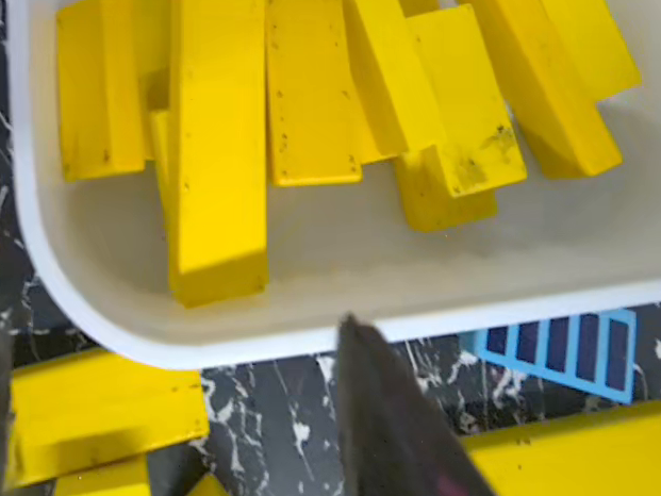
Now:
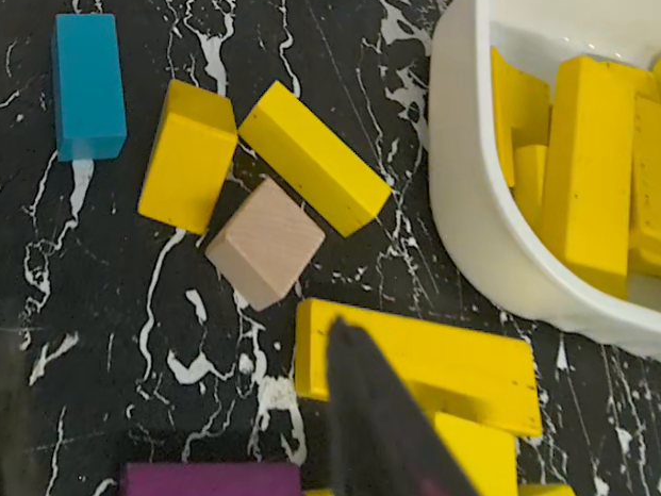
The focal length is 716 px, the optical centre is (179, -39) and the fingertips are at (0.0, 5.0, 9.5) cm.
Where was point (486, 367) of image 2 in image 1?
[140, 387]
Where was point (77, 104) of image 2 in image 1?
out of view
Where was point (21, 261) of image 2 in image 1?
out of view
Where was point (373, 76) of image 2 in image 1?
out of view
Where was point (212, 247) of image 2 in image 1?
out of view
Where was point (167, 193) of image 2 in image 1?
out of view
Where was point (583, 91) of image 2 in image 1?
[188, 38]
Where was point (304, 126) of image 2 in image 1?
out of view
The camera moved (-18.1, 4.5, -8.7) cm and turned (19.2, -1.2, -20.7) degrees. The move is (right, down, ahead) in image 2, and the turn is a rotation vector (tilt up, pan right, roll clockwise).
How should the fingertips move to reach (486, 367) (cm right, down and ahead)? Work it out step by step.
Match in image 1: (140, 387)
Lens distortion: small
Corrected for the turn = (140, 387) rotated by (-19.2, 1.2, 20.7) degrees = (-102, 744)
Shift in x = -102 - 486 = -588 px
Pixels from centre = -102 - 179 = -281 px
Depth = (focal length * move right - pixels from centre * move ahead) / shift = (716 * (-18.1) - (-281) * (-8.7)) / (-588) = (-12959.6 - 2444.7) / (-588) = -15404.3 / (-588) = 26.2 cm
Right of the camera ≈ 11.3 cm
Down from the camera ≈ 14.0 cm
From the fingertips = (right, down, depth) - fingertips = (11.3, 14.0, 26.2) - (0.0, 5.0, 9.5) = (11.3, 9.0, 16.7) cm
If I closed now, would that point be between the fingertips? no
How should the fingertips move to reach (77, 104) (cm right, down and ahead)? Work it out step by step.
Match in image 1: out of view, so can't triangulate
Depth by eye ≈ 27.5 cm
Right of the camera ≈ -3.9 cm
Down from the camera ≈ 5.2 cm
From the fingertips = (right, down, depth) - fingertips = (-3.9, 5.2, 27.5) - (0.0, 5.0, 9.5) = (-3.9, 0.2, 18.0) cm
If I closed now, would that point be between the fingertips? no
